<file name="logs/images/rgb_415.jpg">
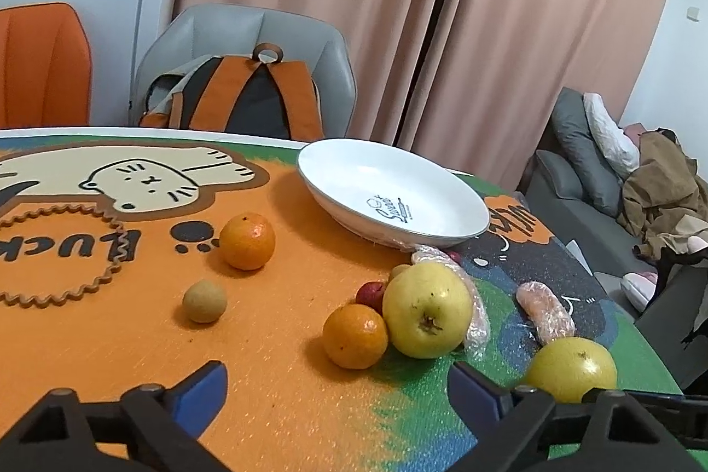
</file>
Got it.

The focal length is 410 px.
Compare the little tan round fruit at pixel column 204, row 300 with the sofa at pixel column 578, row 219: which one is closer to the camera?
little tan round fruit
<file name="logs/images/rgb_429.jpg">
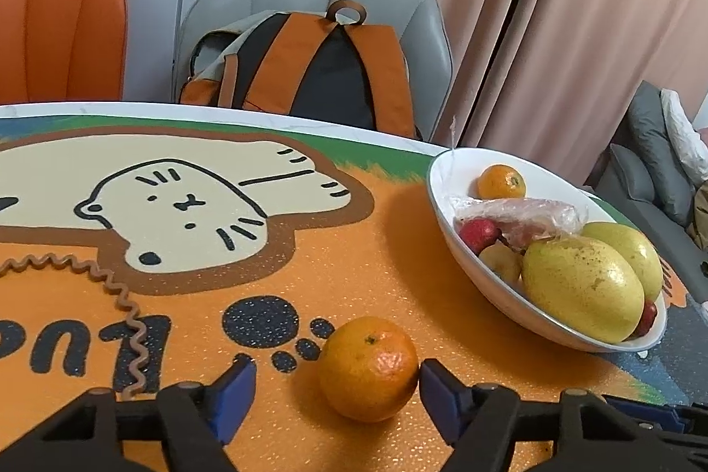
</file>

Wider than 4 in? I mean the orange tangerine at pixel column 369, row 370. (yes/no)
No.
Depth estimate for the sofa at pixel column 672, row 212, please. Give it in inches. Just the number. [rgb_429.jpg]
55.9
